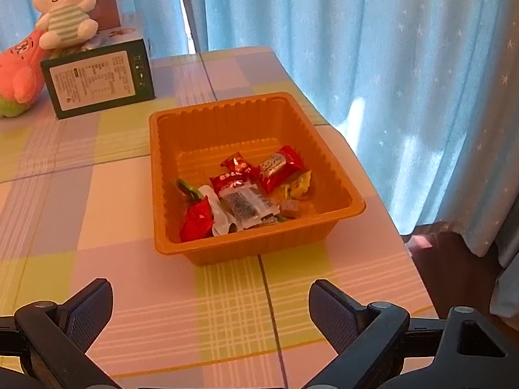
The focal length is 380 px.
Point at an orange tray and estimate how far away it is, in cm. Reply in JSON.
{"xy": [190, 140], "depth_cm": 56.3}
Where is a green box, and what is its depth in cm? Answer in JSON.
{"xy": [100, 74], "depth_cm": 66.1}
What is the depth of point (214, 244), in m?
0.351
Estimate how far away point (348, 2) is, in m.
0.788
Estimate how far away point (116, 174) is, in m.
0.552
